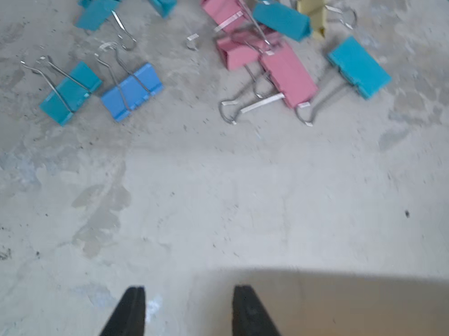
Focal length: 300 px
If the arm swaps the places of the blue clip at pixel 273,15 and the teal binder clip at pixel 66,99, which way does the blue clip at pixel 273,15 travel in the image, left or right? Left
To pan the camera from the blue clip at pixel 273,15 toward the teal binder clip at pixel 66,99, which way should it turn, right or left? Left
